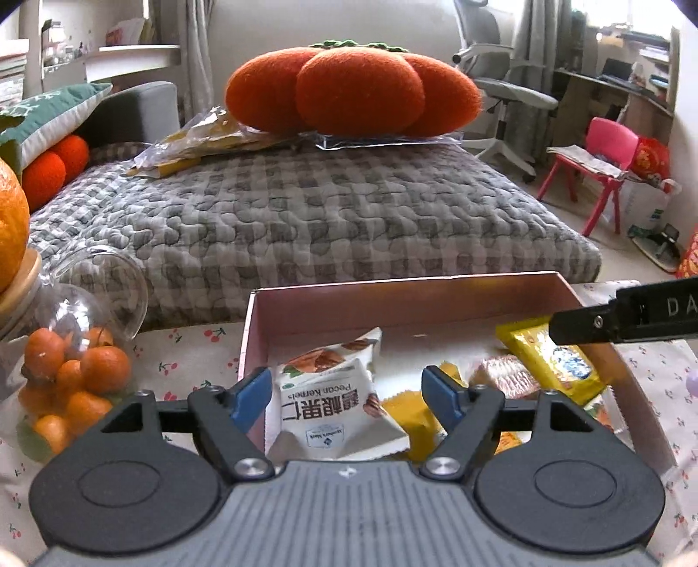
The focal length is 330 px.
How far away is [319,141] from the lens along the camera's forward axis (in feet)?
1.255

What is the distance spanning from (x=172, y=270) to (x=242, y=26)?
188.3 centimetres

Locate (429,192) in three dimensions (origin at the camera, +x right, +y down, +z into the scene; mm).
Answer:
(76, -96, 281)

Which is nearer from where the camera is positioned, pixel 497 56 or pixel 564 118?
pixel 497 56

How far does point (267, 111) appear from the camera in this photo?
12.77 inches

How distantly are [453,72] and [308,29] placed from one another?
1644 mm

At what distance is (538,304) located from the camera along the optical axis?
24.5cm

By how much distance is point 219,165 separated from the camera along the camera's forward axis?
1.080 feet

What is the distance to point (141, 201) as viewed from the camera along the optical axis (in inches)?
10.52

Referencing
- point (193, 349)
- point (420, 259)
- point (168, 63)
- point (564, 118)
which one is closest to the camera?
point (193, 349)

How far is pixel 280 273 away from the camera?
0.811 ft

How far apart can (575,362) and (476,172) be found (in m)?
0.239

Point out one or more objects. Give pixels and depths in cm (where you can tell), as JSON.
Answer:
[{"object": "clear glass jar", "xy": [76, 332]}, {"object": "white pecan-kernel packet", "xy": [338, 404], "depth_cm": 15.7}, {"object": "shallow pink cardboard box", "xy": [406, 289], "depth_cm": 22.5}]

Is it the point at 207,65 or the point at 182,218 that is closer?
the point at 182,218

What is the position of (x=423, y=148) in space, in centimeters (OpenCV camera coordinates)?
(10.2, -19.8, 39.2)

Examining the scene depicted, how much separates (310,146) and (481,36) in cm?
163.6

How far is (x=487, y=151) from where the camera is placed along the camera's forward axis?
147.0cm

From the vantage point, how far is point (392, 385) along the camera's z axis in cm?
20.8
